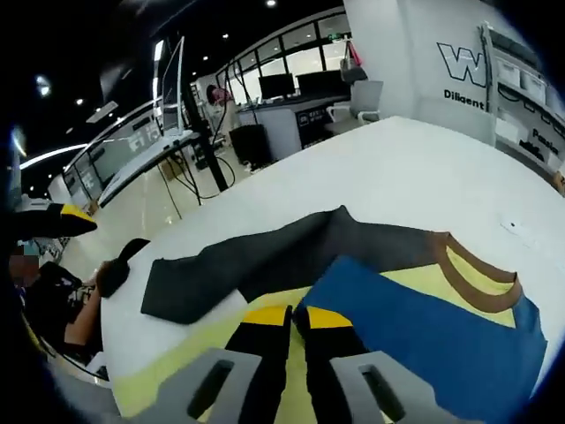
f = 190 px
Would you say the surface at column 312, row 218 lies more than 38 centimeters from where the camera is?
No.
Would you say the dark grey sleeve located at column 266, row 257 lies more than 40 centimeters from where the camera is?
No.
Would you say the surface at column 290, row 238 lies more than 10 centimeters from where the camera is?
Yes.
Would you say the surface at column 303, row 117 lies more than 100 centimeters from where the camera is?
Yes.
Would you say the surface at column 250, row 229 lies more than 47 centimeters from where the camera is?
No.
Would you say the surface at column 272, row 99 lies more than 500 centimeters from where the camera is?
No.
